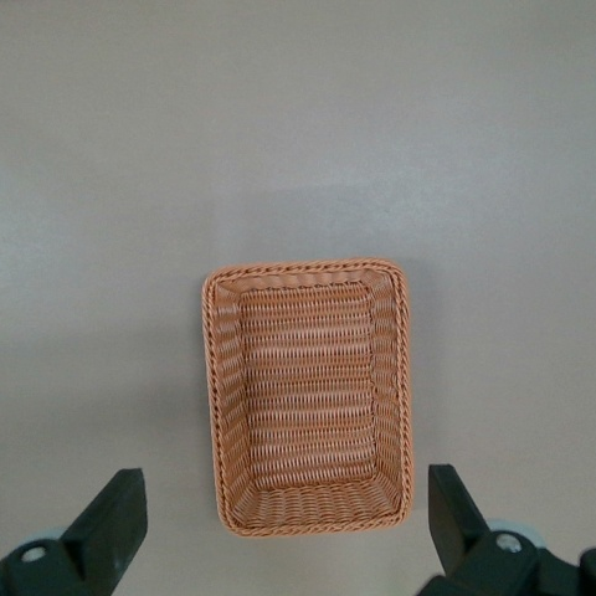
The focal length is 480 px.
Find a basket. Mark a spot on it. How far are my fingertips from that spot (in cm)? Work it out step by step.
Where the fingertips would meet: pixel (288, 474), depth: about 16.4 cm
Basket: pixel (307, 338), depth: about 62.9 cm
Forward = object depth - fingertip depth = 62.9 - 16.4 = 46.5 cm
Right of the fingertips: about -0.5 cm
Down from the fingertips: about -1.0 cm
Distance = sqrt(forward^2 + right^2 + down^2) = sqrt(46.5^2 + (-0.5)^2 + (-1.0)^2) = 46.5 cm
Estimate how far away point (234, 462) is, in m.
0.598
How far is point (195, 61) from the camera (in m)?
0.599
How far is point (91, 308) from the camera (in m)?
0.625
